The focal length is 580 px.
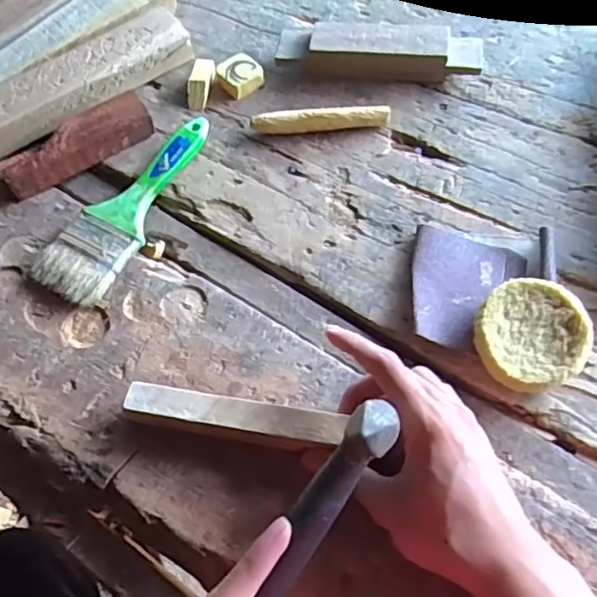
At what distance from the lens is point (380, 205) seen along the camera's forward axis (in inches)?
19.10

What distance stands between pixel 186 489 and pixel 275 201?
0.237 m

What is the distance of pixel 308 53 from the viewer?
0.540 meters

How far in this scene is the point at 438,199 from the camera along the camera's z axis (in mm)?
487

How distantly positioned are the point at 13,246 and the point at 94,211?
2.86 inches

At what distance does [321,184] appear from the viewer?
496 mm

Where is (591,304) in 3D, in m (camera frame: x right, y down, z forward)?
(0.215, 0.005, 0.430)

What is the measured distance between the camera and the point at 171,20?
564 mm

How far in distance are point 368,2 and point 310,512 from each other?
531 mm

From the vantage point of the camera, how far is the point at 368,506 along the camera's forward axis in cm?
34.1

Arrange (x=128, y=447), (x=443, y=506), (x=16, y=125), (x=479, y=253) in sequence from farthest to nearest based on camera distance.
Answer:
(x=16, y=125) → (x=479, y=253) → (x=128, y=447) → (x=443, y=506)

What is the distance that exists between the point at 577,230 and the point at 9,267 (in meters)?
0.452

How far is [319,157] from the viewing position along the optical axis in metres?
0.510

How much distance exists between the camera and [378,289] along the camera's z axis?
1.452 ft

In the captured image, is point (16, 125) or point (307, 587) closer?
point (307, 587)

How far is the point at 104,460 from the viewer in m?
0.380

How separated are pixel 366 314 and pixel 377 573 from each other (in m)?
0.175

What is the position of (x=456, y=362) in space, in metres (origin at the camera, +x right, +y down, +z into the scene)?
(0.112, 0.045, 0.412)

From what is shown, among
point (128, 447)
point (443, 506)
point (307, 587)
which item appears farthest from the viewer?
point (128, 447)

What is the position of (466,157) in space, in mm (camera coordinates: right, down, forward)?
(145, -122, 505)

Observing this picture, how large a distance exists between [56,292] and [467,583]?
1.118 feet

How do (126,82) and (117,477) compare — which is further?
(126,82)

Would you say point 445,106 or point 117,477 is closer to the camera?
point 117,477
